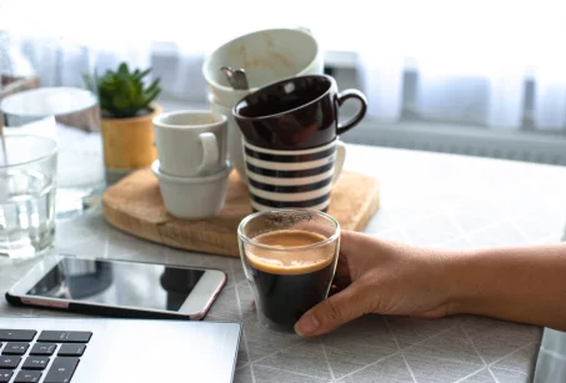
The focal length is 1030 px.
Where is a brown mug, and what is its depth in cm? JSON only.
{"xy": [296, 112], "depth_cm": 83.6}
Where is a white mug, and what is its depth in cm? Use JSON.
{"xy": [231, 139], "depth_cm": 95.3}
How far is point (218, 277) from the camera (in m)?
0.832
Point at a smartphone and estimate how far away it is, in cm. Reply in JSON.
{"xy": [119, 287], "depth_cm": 81.5}
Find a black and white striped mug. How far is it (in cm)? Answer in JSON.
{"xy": [292, 176], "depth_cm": 87.1}
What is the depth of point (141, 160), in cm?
104.8
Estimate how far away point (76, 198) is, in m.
0.969
